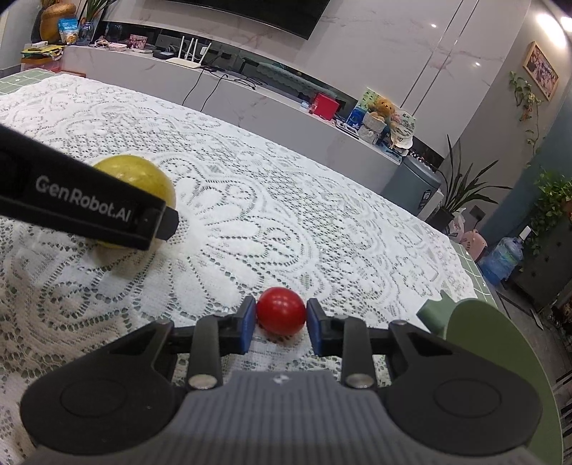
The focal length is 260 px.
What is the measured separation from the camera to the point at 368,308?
0.716ft

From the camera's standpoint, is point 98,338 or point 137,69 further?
point 137,69

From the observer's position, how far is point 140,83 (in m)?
1.200

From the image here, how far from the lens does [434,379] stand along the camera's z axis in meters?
0.051

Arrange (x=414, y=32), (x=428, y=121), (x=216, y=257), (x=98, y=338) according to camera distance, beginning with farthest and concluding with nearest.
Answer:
(x=428, y=121), (x=414, y=32), (x=216, y=257), (x=98, y=338)

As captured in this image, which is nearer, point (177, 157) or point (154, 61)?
point (177, 157)

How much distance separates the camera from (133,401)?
0.142 ft

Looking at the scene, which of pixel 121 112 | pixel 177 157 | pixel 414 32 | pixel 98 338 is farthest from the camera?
pixel 414 32

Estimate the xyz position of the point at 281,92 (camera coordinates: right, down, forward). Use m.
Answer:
(-0.002, -0.890, 1.441)

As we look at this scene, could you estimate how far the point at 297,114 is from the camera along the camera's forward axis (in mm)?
1296

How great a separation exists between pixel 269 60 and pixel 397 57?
782mm

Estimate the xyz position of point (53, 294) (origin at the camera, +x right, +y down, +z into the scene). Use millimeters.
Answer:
(-130, 30, 110)

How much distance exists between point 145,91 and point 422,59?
1.677 m

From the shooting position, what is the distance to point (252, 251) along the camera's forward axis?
0.696 feet

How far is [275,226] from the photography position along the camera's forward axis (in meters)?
0.249

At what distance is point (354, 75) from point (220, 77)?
2.575ft

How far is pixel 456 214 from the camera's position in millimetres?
1621

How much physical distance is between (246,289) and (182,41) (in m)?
1.722

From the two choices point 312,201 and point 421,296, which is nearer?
point 421,296

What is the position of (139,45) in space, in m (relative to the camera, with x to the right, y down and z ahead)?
(-0.951, -1.302, 1.243)

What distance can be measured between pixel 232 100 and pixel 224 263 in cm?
133.6

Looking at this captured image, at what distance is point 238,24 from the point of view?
1188 millimetres

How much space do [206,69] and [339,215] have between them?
1.379 metres
